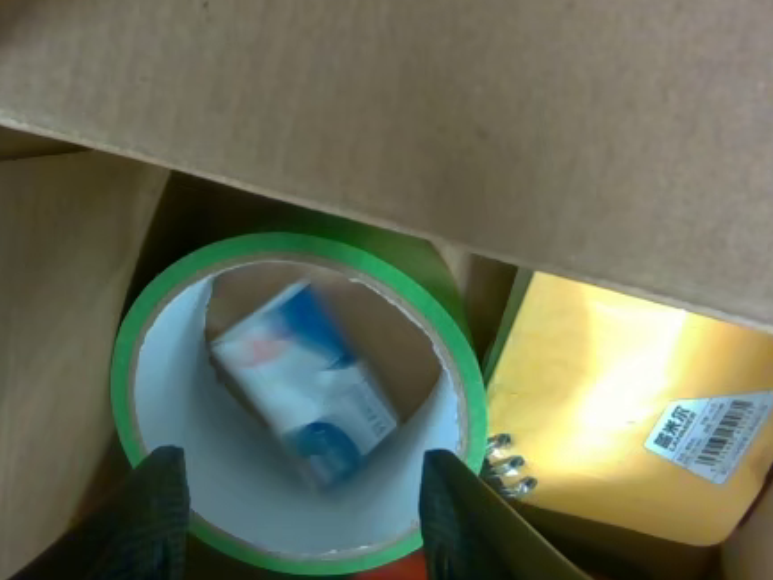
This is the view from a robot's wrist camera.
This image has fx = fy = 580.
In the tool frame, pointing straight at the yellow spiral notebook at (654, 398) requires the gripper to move down.
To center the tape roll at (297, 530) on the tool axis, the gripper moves 0.2 centimeters left and 5.7 centimeters down.
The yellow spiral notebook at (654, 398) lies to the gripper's right.
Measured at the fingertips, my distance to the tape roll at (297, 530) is 6.8 centimeters.
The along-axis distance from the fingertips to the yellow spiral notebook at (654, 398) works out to 4.8 centimeters.
